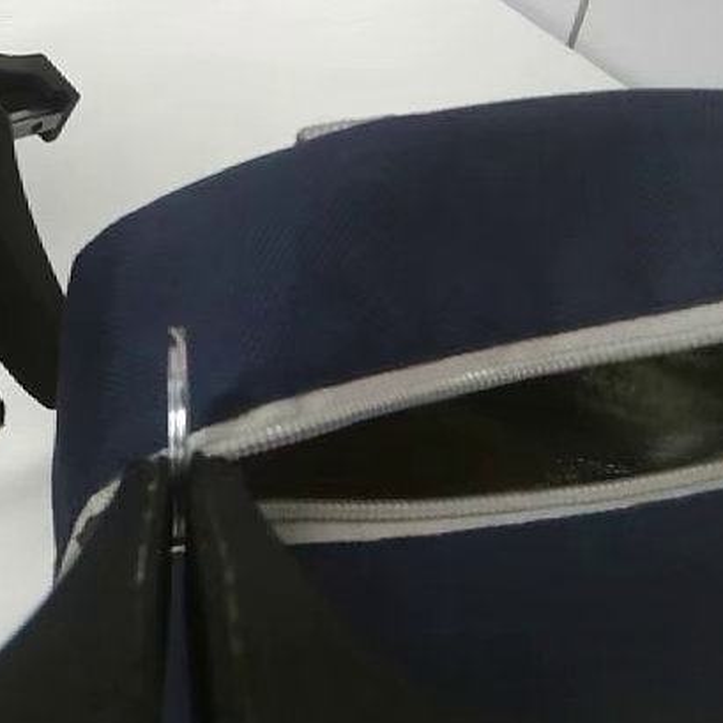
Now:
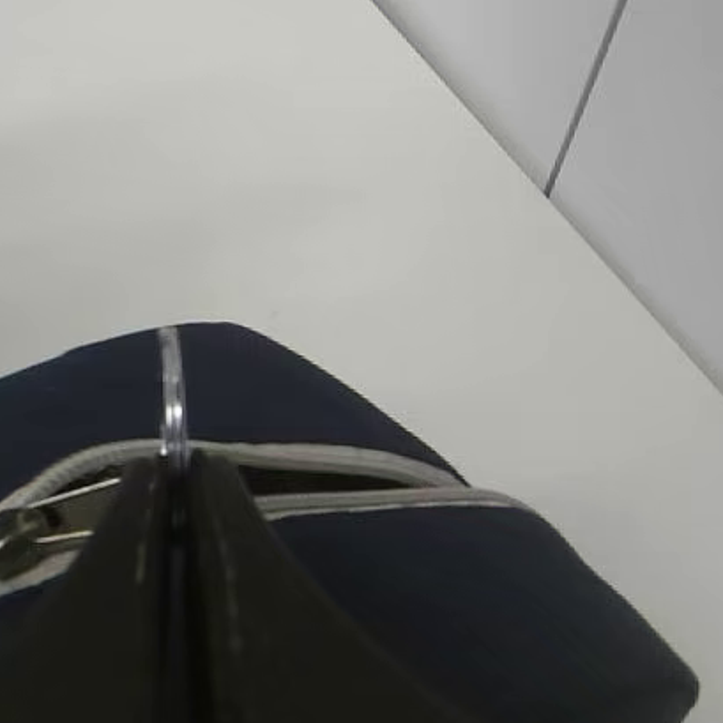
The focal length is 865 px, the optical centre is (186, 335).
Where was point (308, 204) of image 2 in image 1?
[362, 95]
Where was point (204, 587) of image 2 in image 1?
on the gripper
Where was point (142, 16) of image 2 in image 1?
out of view
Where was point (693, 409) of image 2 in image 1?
out of view
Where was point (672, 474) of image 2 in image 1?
out of view
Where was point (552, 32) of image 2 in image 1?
out of view
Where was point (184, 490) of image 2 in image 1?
on the gripper
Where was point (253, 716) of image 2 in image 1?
on the gripper
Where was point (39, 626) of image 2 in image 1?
on the gripper
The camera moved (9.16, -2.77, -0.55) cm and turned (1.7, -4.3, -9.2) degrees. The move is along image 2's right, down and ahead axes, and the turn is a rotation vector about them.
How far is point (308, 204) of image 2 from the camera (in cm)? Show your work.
Match in image 1: (362, 95)
Lens distortion: small
Corrected for the turn = (362, 95) rotated by (-1.7, 4.3, 9.2) degrees = (464, 155)
Shift in x = 464 - 308 = 156 px
Pixels from centre = 464 - 186 = 278 px
Depth = (focal length · move right - pixels from centre · move ahead) / shift = (865 · 9.16 - 278 · (-0.55)) / 156 = (7923.4 - (-152.9)) / 156 = 8076.3 / 156 = 51.8 cm
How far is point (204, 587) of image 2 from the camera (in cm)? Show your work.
Match in image 1: it moves with the camera, so can't triangulate
Estimated depth ≈ 8.7 cm
